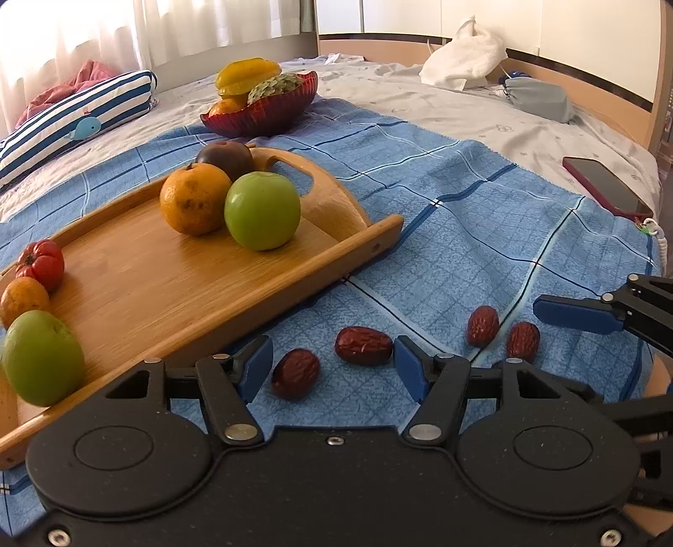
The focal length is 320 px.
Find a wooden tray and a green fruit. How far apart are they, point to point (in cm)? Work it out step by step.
Wooden tray: pixel (143, 289), depth: about 21.0 cm
Green fruit: pixel (263, 208), depth: about 21.1 cm
Gap in the image plane: about 11.4 cm
Depth gap = 21.1 - 21.0 = 0.1 cm
Straight-line distance = sqrt(gap in the image plane^2 + depth gap^2) = sqrt(11.4^2 + 0.1^2) = 11.4 cm
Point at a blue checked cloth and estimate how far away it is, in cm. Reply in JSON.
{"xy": [491, 234], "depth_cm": 24.2}
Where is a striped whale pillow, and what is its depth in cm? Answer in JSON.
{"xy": [110, 103], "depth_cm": 68.5}
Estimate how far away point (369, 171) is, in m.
0.33
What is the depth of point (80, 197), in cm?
36.6
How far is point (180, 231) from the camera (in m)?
0.24
